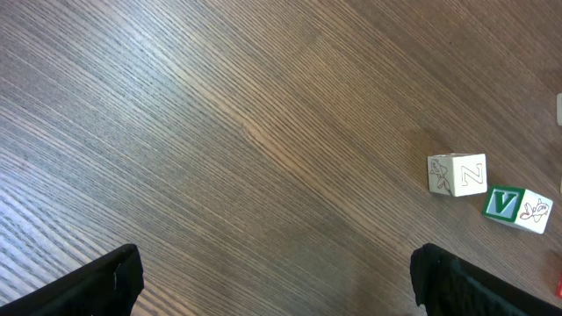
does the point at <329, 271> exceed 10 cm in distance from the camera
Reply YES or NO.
YES
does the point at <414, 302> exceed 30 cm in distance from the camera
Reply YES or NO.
NO
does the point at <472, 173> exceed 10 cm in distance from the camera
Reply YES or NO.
YES
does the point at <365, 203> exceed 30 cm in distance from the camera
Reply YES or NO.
NO
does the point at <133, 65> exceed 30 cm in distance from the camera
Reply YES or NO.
NO
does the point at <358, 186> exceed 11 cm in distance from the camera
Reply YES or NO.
YES
